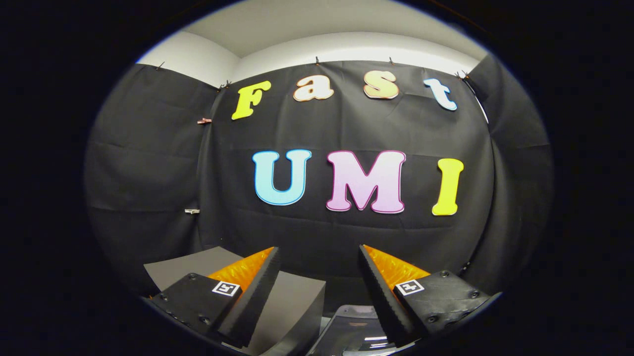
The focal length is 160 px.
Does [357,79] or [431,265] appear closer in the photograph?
[431,265]

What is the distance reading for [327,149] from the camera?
75.0 cm

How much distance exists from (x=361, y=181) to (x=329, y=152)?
21.6 cm

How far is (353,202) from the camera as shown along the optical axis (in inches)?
28.12

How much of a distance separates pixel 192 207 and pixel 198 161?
37.7 centimetres

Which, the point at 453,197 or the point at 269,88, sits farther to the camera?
the point at 269,88

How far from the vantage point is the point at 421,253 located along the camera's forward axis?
0.613 meters

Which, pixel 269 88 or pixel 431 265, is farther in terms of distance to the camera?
pixel 269 88

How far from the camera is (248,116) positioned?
0.852 meters

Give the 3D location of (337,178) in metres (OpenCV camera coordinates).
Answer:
(0.071, -0.013, 0.735)

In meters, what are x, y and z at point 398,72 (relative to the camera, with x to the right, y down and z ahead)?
(0.476, -0.762, 0.662)

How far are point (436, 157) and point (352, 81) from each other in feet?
2.143

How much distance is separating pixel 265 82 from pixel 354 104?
0.657 metres

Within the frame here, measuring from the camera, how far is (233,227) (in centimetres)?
86.5

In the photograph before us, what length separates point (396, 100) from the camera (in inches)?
26.57

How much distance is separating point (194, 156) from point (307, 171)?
2.765ft

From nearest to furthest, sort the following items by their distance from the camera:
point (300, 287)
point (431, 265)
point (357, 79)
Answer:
point (300, 287) < point (431, 265) < point (357, 79)

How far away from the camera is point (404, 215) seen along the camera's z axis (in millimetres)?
652

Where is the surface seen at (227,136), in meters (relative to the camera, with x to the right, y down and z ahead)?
(-0.624, -0.337, 0.882)

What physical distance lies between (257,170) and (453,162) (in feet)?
3.437

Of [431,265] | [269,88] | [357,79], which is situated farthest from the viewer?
[269,88]

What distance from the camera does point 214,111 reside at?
92.7 centimetres

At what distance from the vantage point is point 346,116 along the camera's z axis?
0.731m
